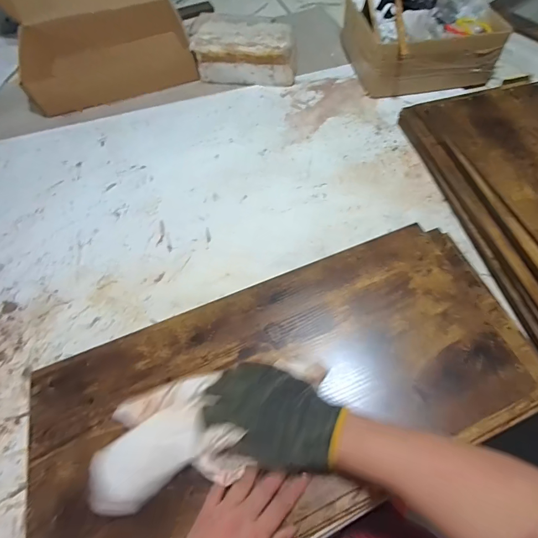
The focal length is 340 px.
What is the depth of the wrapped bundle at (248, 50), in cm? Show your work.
Endpoints: (189, 46), (294, 50)
Physical size ≈ 24.8 cm
Size in the image = √((294 − 189)² + (50 − 46)²) = 105 px
Depth = focal length × physical size / size in the image = 340 × 24.8 / 105 = 80.3 cm
